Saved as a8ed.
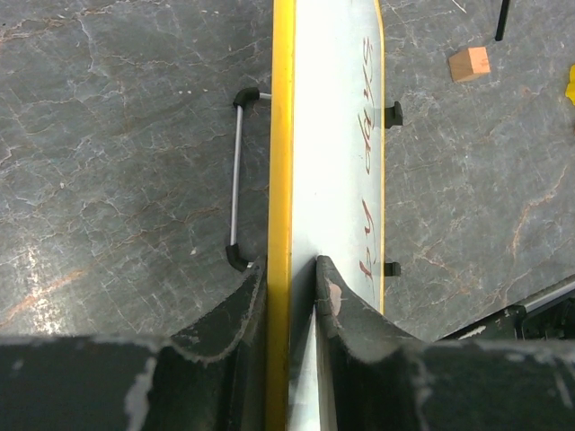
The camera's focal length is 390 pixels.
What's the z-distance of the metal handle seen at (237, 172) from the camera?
~13.2 inches
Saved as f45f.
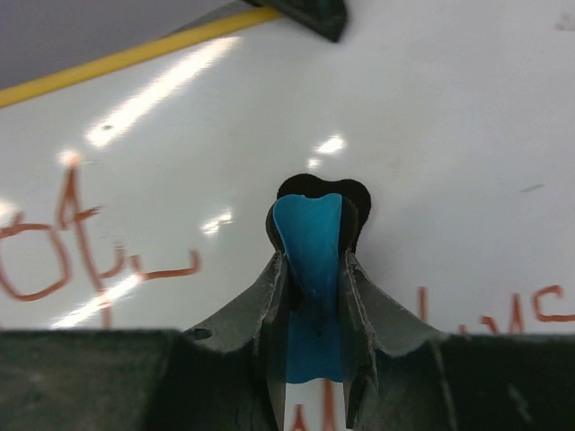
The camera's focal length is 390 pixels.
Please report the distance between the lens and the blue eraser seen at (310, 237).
~5.3 inches
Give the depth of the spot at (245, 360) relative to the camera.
~2.6 inches
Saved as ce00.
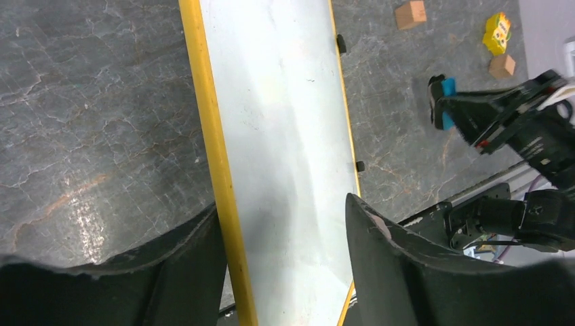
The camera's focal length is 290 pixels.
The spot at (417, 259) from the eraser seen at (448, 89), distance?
~15.8 inches
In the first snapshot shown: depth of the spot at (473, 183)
~18.0 inches
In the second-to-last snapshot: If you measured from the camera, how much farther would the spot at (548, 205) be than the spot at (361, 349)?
~3.3 inches
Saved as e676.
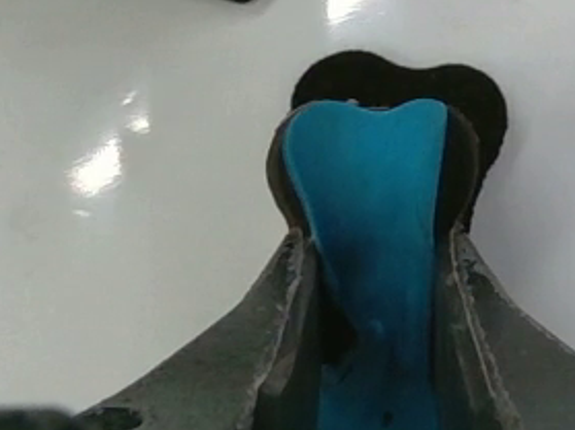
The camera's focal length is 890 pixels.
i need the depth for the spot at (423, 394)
~5.4 inches
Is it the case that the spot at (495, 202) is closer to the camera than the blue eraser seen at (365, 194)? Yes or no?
No
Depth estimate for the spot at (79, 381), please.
~6.3 inches
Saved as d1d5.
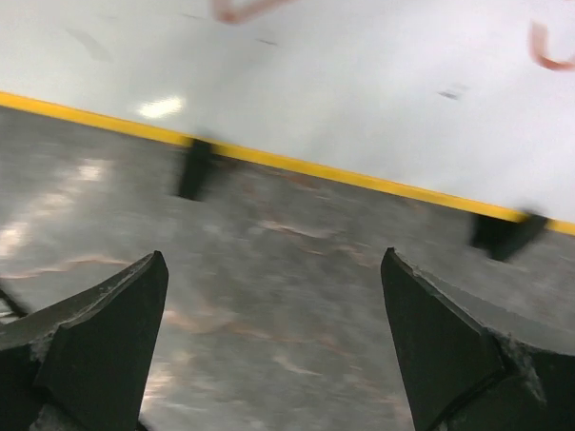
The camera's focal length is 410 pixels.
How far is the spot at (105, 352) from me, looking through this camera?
~3.7 inches
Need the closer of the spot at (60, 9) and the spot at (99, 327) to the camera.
The spot at (99, 327)
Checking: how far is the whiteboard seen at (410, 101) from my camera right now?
~6.1 inches
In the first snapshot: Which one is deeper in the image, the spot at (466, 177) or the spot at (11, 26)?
The spot at (466, 177)
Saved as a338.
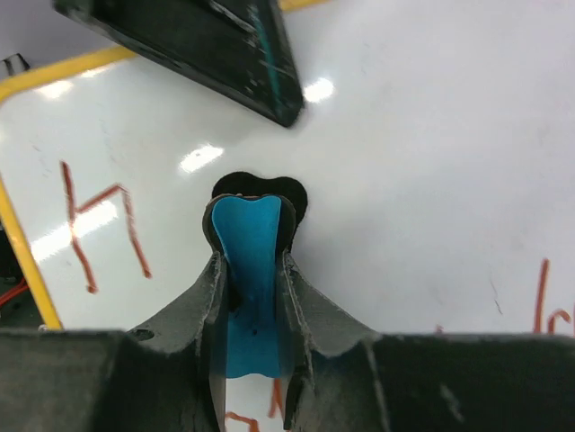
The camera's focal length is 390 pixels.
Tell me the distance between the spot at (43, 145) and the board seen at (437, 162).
~6.4 inches
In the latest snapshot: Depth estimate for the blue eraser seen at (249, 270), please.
~5.2 inches
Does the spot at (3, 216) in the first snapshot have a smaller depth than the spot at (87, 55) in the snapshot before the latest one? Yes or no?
No
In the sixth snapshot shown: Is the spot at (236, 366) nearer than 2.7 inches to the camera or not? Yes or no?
No
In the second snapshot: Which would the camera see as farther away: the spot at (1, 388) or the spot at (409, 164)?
The spot at (409, 164)
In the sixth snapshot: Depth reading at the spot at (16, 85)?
~5.5 inches
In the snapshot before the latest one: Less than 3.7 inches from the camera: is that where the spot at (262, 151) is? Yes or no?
No
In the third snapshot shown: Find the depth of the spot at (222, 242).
~4.6 inches
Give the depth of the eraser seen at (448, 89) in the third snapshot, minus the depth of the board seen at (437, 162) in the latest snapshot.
9.1 inches
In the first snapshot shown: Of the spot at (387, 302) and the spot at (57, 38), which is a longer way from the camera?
The spot at (387, 302)
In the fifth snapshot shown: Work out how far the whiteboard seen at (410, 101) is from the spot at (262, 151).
~2.4 inches
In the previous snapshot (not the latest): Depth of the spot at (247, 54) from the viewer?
~5.6 inches
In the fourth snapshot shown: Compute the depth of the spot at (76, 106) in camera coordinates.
~6.0 inches
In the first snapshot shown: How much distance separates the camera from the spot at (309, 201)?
~5.1 inches
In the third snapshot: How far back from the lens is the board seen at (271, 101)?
~6.1 inches
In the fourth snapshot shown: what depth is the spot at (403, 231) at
~5.3 inches
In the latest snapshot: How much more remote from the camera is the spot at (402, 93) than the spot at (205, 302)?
~2.7 inches
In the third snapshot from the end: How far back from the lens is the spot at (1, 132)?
~6.0 inches
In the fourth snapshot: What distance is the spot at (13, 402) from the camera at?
~6.3 inches
